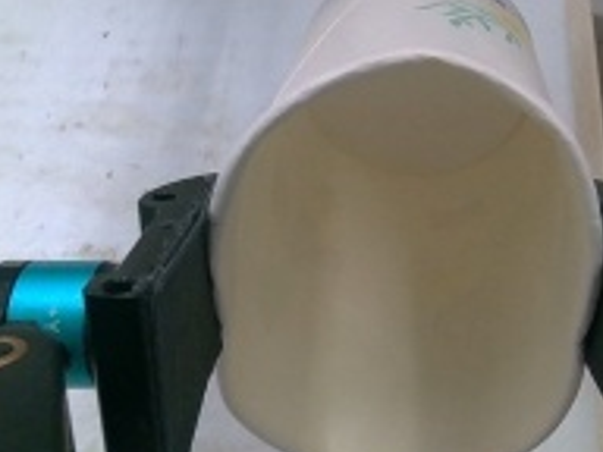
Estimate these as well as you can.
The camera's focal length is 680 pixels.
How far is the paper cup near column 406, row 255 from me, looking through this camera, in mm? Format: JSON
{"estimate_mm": 145}

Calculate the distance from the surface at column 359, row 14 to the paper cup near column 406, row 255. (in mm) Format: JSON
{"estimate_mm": 59}

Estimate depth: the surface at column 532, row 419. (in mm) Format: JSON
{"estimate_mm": 100}

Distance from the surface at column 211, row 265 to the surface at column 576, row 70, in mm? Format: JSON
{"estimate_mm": 233}

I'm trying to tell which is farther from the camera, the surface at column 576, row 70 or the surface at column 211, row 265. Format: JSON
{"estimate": "surface at column 576, row 70"}

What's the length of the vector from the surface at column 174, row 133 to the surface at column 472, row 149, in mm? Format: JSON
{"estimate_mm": 152}

